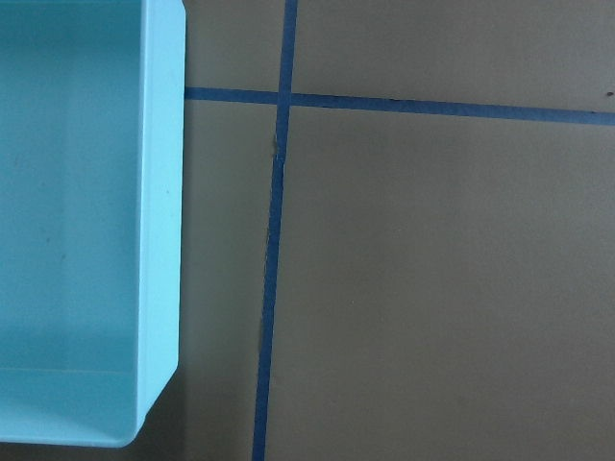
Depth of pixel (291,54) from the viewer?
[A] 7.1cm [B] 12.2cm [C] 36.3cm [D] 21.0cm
[C] 36.3cm
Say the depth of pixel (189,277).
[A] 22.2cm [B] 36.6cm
[B] 36.6cm
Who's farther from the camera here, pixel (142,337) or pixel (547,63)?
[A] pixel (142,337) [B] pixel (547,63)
[B] pixel (547,63)
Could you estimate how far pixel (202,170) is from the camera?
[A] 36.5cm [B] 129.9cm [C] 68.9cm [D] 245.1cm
[A] 36.5cm
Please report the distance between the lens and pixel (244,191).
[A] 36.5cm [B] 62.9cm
[A] 36.5cm
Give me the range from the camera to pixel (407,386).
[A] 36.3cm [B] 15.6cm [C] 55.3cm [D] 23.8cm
[A] 36.3cm
